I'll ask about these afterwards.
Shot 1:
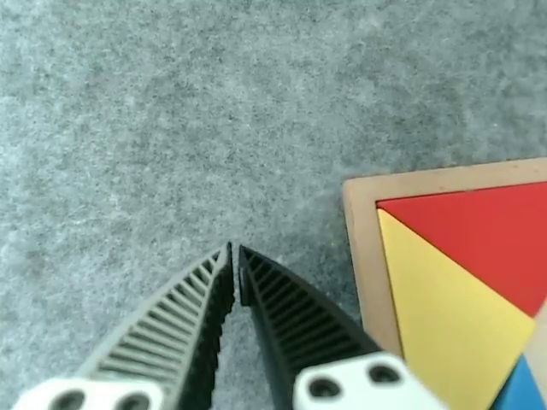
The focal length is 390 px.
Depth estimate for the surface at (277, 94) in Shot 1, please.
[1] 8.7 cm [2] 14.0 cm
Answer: [2] 14.0 cm
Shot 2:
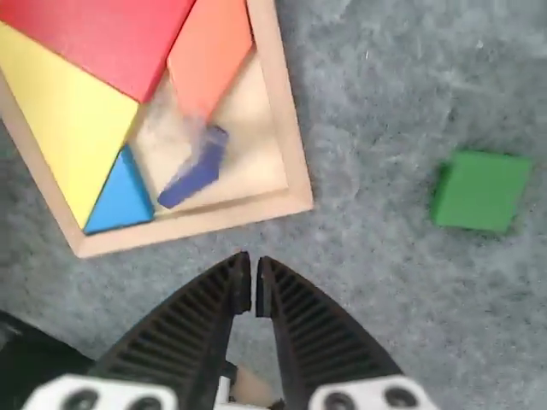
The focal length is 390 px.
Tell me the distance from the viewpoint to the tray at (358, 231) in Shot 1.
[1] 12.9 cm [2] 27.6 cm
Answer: [1] 12.9 cm
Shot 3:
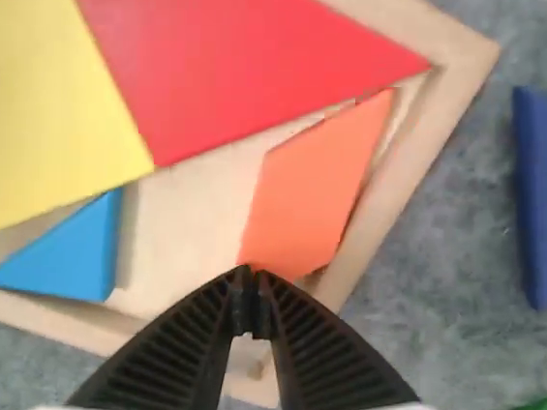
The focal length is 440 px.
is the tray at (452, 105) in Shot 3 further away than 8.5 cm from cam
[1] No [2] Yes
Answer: [2] Yes
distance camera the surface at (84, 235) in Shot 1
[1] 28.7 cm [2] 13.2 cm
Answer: [2] 13.2 cm
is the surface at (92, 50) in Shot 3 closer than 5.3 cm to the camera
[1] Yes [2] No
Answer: [2] No
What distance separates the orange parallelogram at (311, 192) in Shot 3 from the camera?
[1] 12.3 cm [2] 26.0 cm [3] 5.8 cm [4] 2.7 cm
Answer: [1] 12.3 cm
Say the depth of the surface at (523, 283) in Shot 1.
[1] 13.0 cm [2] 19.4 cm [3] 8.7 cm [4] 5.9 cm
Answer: [1] 13.0 cm
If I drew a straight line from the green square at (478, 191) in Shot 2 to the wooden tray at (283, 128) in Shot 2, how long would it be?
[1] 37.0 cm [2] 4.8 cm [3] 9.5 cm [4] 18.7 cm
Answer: [3] 9.5 cm
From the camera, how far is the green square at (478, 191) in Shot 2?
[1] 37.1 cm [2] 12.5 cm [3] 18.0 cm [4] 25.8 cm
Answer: [3] 18.0 cm
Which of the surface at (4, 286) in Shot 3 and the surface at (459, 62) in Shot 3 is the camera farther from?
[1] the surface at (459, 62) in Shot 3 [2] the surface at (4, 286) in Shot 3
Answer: [2] the surface at (4, 286) in Shot 3
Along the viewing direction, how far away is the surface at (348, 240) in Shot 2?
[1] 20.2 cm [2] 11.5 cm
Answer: [1] 20.2 cm
